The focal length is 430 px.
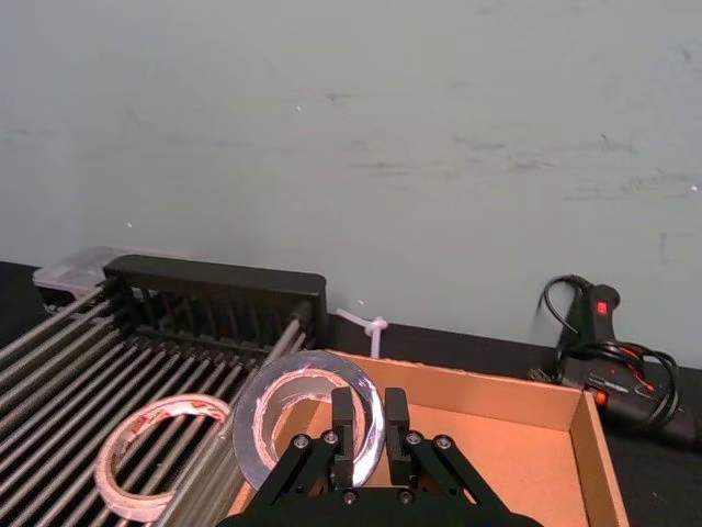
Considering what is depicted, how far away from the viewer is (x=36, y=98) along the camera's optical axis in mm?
471

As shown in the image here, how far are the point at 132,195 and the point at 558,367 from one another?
468mm

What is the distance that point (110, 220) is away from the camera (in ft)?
1.708

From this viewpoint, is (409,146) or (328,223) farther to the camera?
(328,223)

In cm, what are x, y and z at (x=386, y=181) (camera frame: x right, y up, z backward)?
(2.9, 7.8, -38.5)

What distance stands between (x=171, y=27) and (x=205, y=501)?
383 millimetres

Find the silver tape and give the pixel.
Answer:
(287, 425)

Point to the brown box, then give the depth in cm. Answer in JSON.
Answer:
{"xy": [528, 438], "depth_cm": 30.7}

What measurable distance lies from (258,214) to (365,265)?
123 millimetres

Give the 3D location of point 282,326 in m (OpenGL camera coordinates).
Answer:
(-0.060, -0.048, -0.363)

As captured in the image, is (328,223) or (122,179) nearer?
(328,223)

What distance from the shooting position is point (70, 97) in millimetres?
455

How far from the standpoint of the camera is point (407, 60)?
334 mm

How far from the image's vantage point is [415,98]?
34.5 cm

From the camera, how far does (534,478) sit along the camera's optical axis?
279 millimetres

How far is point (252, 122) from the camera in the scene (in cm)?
40.0

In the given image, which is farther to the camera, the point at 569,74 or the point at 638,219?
the point at 638,219

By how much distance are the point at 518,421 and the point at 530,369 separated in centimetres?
6.5

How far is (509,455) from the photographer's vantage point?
0.296 metres
